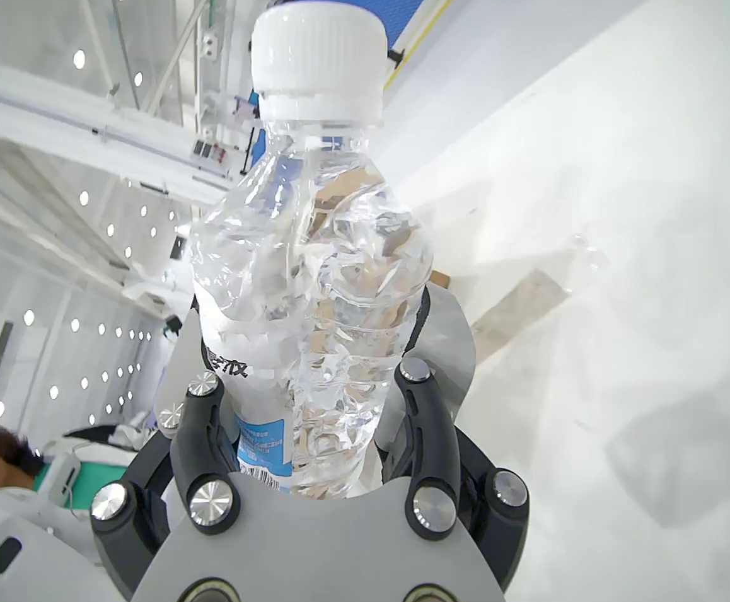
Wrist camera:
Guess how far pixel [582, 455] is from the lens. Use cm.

It's roughly 23.8 cm from the lens.

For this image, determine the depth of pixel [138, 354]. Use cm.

608.6 cm from the camera.

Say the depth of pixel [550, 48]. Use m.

Roughly 1.293 m.

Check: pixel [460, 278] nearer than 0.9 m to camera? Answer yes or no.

Yes.

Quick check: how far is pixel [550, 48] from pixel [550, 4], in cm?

It's about 27.2 cm.

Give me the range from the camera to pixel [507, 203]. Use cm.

Approximately 37.6 cm.

